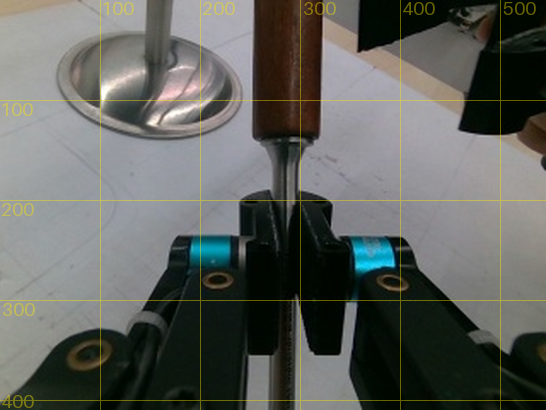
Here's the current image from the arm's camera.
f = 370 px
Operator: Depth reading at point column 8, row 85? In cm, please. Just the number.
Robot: 25.2
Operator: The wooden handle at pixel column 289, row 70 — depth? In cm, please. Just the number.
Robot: 8.8
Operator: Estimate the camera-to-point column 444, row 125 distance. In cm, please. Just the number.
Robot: 38.8
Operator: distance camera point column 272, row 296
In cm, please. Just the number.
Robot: 7.9
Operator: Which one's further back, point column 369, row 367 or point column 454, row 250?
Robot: point column 454, row 250
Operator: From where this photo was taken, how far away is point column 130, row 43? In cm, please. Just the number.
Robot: 31.0
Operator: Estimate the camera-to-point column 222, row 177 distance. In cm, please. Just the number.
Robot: 25.6
